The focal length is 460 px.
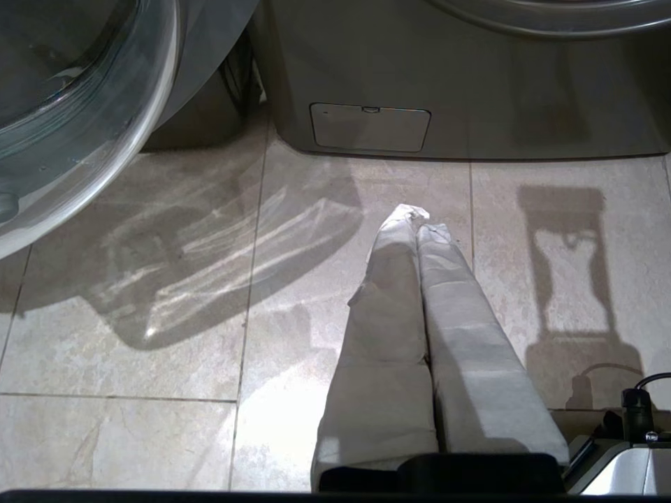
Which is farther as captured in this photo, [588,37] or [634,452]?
[588,37]

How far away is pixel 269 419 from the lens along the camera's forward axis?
2.070 feet

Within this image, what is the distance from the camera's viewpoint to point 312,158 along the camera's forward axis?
74.5 centimetres

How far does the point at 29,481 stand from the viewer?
0.63m

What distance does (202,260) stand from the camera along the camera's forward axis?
70.2 cm

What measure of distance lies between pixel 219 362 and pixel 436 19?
0.51 metres

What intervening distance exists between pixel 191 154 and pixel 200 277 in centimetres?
20.6

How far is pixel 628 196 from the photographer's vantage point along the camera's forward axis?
0.70 metres

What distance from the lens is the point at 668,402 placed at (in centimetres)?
61.2

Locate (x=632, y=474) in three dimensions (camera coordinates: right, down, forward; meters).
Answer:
(0.260, 0.196, 0.374)

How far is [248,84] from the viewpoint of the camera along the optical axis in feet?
2.41

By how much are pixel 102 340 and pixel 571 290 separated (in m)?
0.69

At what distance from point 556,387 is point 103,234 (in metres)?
0.71

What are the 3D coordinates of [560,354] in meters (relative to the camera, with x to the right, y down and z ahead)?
(0.329, 0.150, 0.637)

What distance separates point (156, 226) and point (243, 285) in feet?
0.55

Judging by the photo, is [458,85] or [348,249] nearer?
[458,85]

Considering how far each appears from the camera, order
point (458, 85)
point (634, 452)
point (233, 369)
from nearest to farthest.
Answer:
point (634, 452), point (458, 85), point (233, 369)

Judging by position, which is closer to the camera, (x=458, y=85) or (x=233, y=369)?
(x=458, y=85)

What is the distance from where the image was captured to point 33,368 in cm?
66.7

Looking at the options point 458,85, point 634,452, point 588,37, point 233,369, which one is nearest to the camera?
point 634,452

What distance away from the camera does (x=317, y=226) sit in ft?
2.34

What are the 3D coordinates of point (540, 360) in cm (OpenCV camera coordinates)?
(29.8, 15.8, 63.7)

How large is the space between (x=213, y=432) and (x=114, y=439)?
0.433ft
